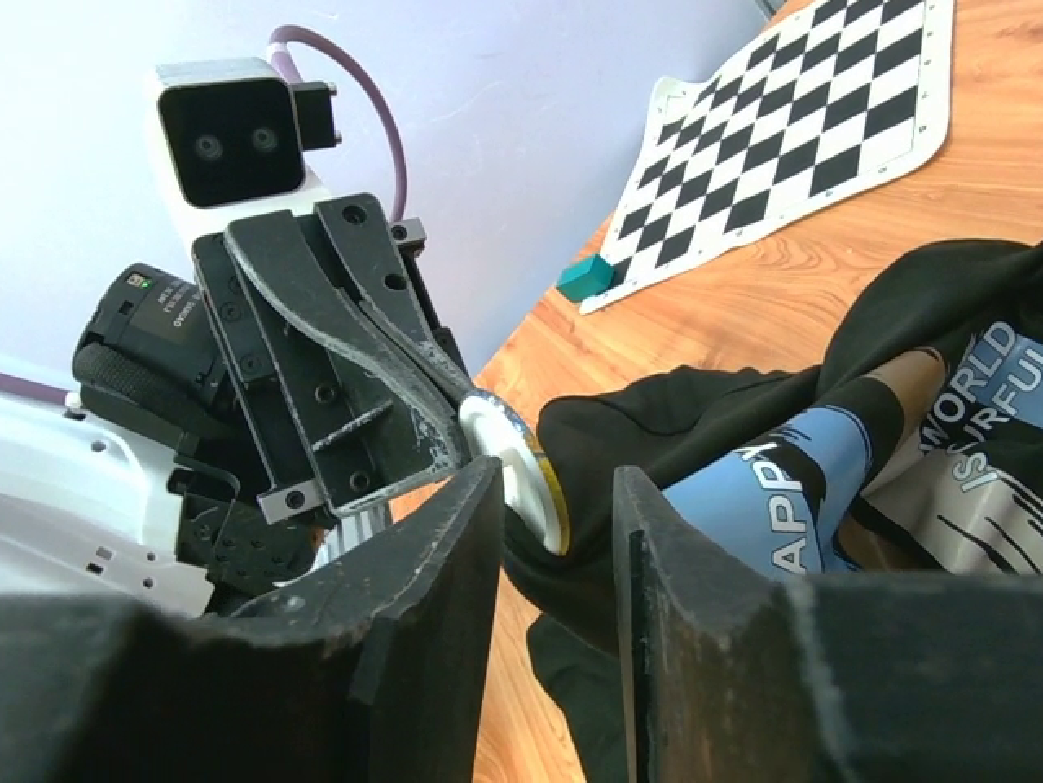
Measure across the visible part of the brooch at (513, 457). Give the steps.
True size ≈ 4.2 cm
Edge pixels: (471, 390), (568, 545)
Size in the image = √((568 - 471)² + (545 - 390)²) = 183 px
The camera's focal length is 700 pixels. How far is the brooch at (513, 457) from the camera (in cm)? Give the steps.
Depth = focal length · true size / size in the image = 700 · 4.2 / 183 = 16.1 cm
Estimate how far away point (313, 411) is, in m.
0.218
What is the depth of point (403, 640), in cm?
7.0
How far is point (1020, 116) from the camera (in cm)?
38.7
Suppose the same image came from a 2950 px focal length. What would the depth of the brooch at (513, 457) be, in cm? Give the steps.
Depth = focal length · true size / size in the image = 2950 · 4.2 / 183 = 67.7 cm
